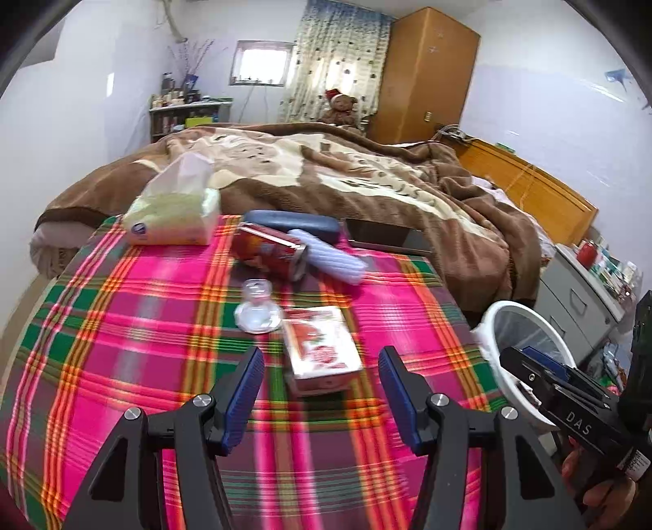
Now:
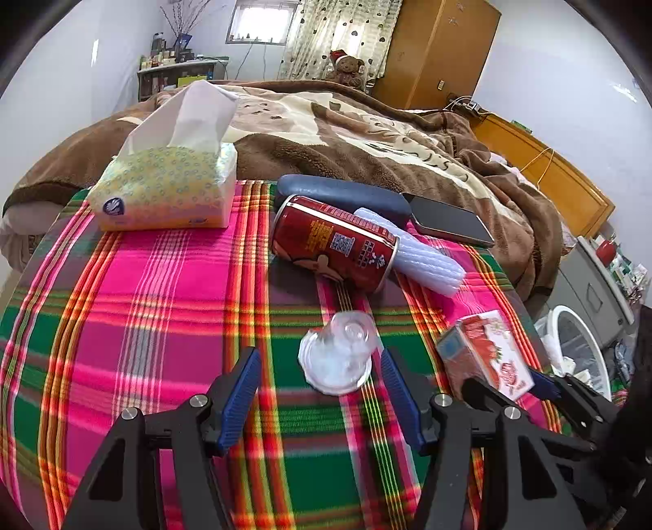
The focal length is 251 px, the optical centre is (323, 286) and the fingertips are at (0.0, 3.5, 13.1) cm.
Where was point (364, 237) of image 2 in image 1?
[278, 244]
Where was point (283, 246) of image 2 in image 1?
[236, 252]
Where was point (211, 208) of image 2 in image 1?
[199, 232]
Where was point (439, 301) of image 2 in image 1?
[349, 289]
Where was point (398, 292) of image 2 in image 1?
[316, 282]
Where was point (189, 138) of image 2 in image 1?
[186, 187]
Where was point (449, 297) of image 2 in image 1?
[355, 285]
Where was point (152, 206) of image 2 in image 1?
[163, 230]
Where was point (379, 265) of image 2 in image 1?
[287, 259]
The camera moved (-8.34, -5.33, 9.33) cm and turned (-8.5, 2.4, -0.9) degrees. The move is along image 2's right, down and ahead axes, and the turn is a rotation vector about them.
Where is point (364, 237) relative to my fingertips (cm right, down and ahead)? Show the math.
In image 1: (278, 244)
Lens distortion: small
With the camera's turn undone = (278, 244) rotated by (8.5, -2.4, 0.9) degrees = (266, 203)
Disparity in x = 266 − 364 = -98 px
Pixels from centre = 266 − 323 = -57 px
Depth = (focal length × move right − pixels from centre × move ahead) / disparity = (251 × (-8.34) − (-57) × 9.33) / (-98) = (-2093.34 − (-531.81)) / (-98) = -1561.53 / (-98) = 15.9 cm
Right of the camera = (x − centre x) × depth / focal length = (364 − 323) × 15.9 / 251 = 2.6 cm
Down from the camera = (y − centre y) × depth / focal length = (237 − 286) × 15.9 / 251 = -3.1 cm
Offset = (right, down, depth) − fingertips = (2.6, -3.1, 15.9) − (0.0, 3.5, 13.1) = (2.6, -6.6, 2.8) cm
Between the fingers? no
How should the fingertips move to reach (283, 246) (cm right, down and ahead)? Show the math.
In image 1: (236, 252)
Lens distortion: too large to triangulate
Depth ≈ 16.9 cm
Right of the camera = (x − centre x) × depth / focal length = (283 − 323) × 16.9 / 251 = -2.7 cm
Down from the camera = (y − centre y) × depth / focal length = (246 − 286) × 16.9 / 251 = -2.7 cm
Offset = (right, down, depth) − fingertips = (-2.7, -2.7, 16.9) − (0.0, 3.5, 13.1) = (-2.7, -6.2, 3.8) cm
Between the fingers? no
